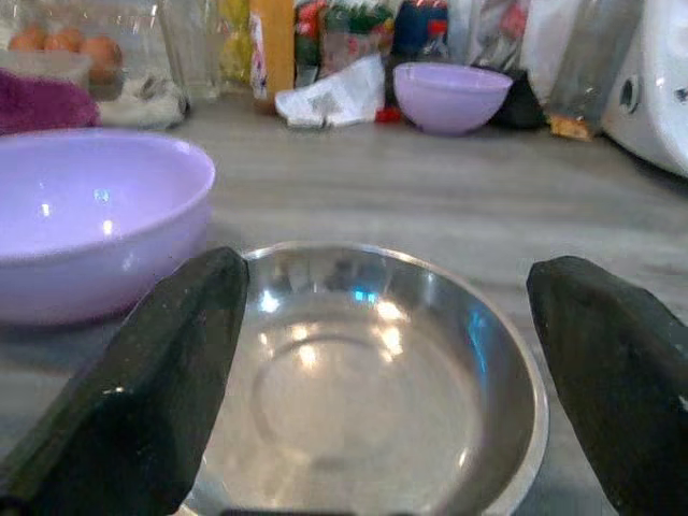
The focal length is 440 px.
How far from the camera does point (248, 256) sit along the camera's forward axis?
21.6 cm

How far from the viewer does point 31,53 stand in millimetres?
535

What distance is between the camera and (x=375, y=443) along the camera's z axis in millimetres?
164

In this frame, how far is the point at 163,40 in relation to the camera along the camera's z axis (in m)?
0.555

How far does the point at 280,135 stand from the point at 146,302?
1.407ft

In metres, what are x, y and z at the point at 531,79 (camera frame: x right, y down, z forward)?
(0.245, -0.223, 0.564)

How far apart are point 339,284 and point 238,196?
15.7 centimetres

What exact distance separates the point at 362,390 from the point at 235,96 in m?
0.516

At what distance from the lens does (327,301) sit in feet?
0.719

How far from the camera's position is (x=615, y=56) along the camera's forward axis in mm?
561

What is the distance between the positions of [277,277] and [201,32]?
0.486 meters

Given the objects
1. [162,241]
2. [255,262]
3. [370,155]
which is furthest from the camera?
[370,155]

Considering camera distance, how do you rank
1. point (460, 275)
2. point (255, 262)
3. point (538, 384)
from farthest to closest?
point (460, 275), point (255, 262), point (538, 384)

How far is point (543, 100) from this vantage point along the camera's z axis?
57.8 cm

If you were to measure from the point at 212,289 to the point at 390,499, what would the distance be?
108 mm

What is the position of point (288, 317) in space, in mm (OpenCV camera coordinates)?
(-26, 32, 212)

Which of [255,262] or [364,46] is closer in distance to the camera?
[255,262]

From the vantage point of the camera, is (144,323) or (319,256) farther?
(319,256)

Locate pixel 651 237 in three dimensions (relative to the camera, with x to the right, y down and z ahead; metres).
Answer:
(0.237, -0.011, 0.333)

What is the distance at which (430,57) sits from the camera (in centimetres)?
56.4

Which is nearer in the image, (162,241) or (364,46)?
(162,241)

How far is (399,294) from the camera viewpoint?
0.714 ft

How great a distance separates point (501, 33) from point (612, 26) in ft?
0.435
